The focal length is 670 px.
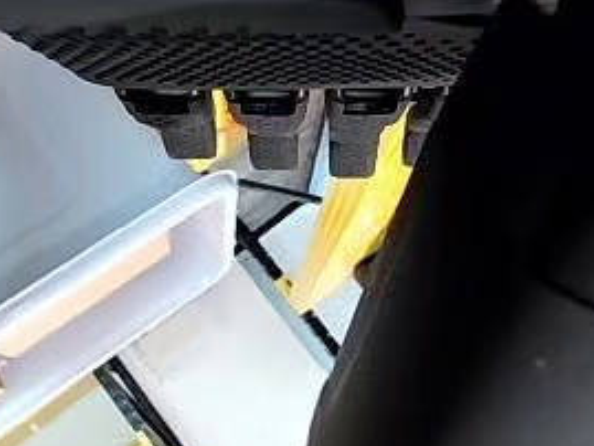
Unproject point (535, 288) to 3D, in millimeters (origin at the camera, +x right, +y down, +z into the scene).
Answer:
(20, 6, 56)

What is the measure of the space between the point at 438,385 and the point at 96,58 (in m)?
0.057

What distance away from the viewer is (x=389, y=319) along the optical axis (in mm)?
70

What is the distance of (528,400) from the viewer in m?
0.060

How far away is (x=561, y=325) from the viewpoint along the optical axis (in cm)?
5.6

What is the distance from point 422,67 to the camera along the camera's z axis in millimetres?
79

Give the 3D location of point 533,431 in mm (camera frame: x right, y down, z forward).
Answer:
(22, 19, 61)

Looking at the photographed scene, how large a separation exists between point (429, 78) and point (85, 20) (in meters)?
0.041

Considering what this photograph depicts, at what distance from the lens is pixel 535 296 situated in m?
0.057

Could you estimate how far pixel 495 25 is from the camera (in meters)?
0.060

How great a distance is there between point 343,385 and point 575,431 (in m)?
0.028

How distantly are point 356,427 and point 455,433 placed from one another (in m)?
0.014

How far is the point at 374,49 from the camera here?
7.5cm

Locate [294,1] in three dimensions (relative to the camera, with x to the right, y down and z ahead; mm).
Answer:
(0, -20, 60)

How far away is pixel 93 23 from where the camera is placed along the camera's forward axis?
0.070 meters

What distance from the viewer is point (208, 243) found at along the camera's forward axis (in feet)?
2.319
